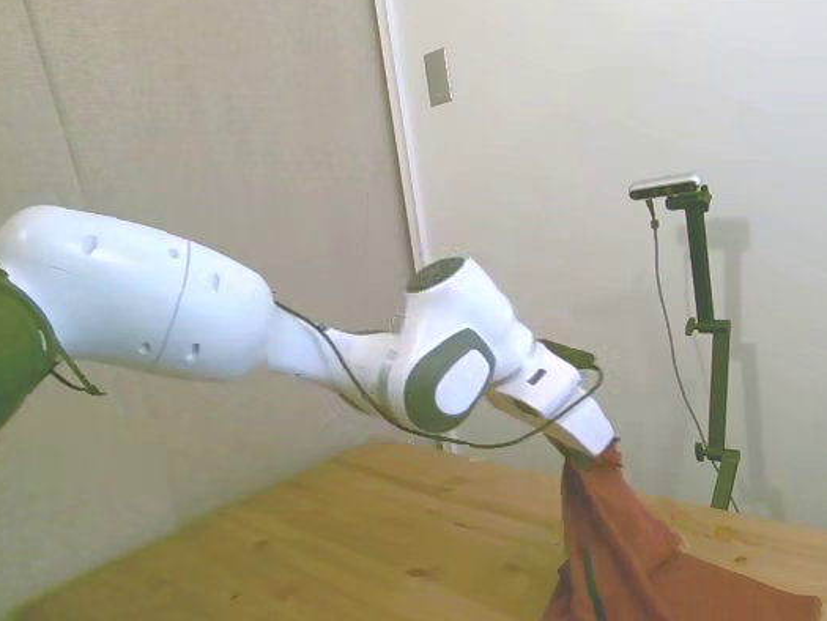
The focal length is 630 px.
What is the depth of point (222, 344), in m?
0.473
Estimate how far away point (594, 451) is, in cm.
67.4
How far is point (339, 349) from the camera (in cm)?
66.7
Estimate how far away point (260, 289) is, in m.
0.497
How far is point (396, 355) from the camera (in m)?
0.625
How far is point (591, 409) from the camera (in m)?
0.664
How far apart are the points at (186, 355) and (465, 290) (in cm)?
26.6
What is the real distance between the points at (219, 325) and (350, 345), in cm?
21.9
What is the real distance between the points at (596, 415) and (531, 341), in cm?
10.5
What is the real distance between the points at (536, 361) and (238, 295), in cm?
32.4
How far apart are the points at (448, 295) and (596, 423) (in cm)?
21.0
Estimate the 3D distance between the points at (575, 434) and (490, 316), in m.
0.153
